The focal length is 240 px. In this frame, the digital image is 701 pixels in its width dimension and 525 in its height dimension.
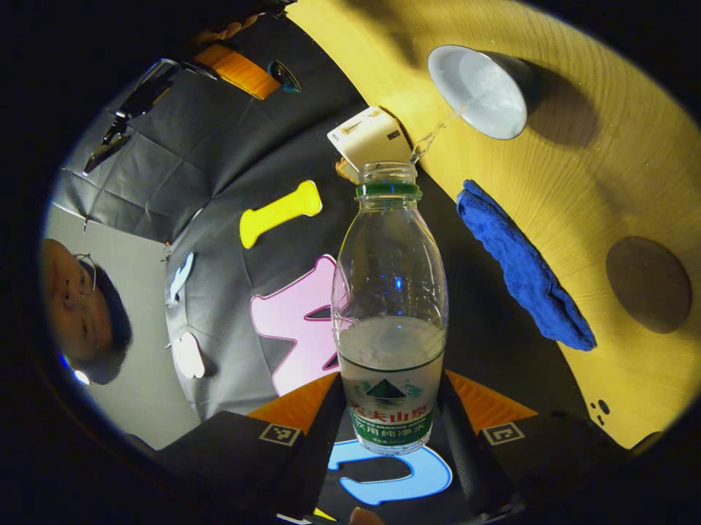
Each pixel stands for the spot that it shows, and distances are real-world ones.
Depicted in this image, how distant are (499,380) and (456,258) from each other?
1.034ft

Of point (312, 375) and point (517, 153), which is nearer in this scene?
point (517, 153)

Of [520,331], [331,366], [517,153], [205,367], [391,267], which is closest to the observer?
[391,267]

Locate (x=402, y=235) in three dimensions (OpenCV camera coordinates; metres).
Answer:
(0.022, -0.013, 0.098)

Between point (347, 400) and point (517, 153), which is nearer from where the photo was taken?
point (347, 400)

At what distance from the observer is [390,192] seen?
9.9cm

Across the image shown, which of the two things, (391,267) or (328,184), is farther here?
(328,184)

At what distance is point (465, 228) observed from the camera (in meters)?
0.490

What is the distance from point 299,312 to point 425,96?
0.565 meters

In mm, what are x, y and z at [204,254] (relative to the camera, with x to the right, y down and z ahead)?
(-611, -42, 840)

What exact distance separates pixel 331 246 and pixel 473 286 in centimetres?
35.6

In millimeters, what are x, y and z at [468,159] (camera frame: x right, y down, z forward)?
(156, -166, 269)

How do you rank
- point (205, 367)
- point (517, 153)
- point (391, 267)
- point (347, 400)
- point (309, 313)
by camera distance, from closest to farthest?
point (391, 267) < point (347, 400) < point (517, 153) < point (309, 313) < point (205, 367)

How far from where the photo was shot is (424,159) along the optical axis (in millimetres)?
519

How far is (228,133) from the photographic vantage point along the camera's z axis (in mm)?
577

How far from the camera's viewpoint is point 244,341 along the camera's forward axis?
60.7cm

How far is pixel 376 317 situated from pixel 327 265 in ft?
1.576

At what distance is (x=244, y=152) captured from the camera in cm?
71.7

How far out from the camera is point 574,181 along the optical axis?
0.308ft

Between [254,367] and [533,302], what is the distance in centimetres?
68.3

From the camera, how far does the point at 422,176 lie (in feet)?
1.945

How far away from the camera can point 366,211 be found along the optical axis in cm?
10.4

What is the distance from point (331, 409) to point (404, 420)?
1.69 inches
